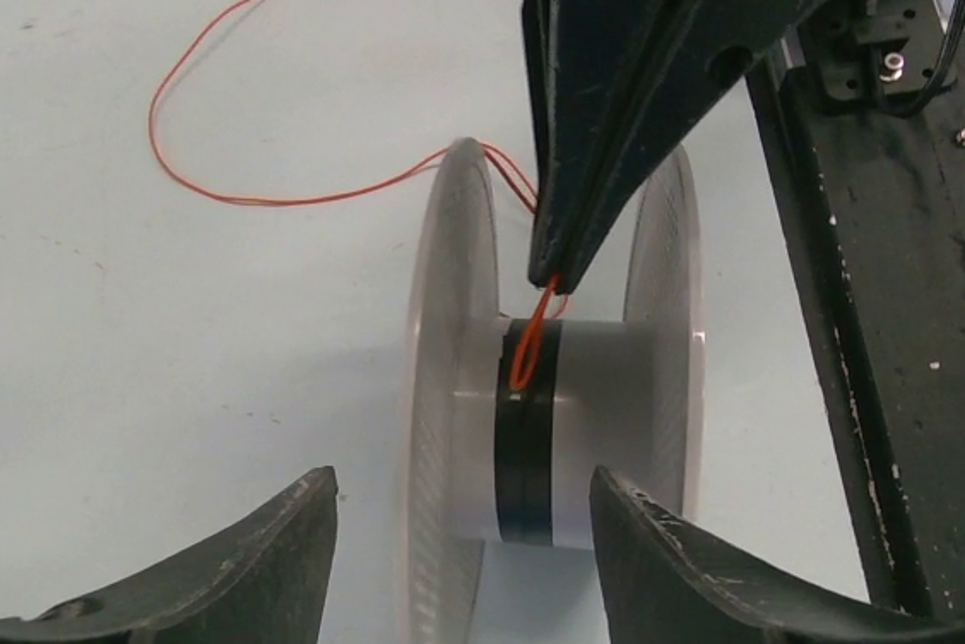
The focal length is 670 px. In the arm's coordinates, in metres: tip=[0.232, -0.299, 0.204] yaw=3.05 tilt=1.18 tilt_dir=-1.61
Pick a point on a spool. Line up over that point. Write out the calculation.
Spool: pixel (502, 459)
Going straight down, the gripper lands at: (497, 522)
Gap right in the picture: about 0.003 m
Gap up in the picture: about 0.017 m
Picture right, in the arm's axes = (cos(yaw), sin(yaw)) = (cos(3.05), sin(3.05)) = (-0.996, 0.091)
Picture up, in the arm's axes = (-sin(yaw), cos(yaw)) = (-0.091, -0.996)
Move = gap right * picture right + gap up * picture up = 0.003 * (-0.996, 0.091) + 0.017 * (-0.091, -0.996) = (-0.005, -0.017) m
Target = tip + move = (0.232, -0.299) + (-0.005, -0.017) = (0.227, -0.316) m
Length of the move = sqrt((-0.005)^2 + (-0.017)^2) = 0.018 m
Lined up before the move (within 0.02 m)? 0.018 < 0.02, so yes
